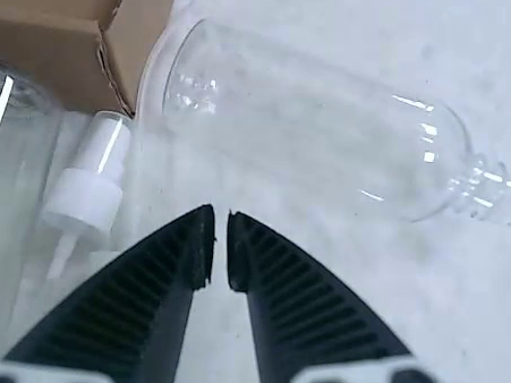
**Camera-to-bottle @ (366, 146) range, in mm? Just the number.**
190

**how long is the bottle @ (366, 146) actually, not in the image
Answer in mm. Just the number.**
133

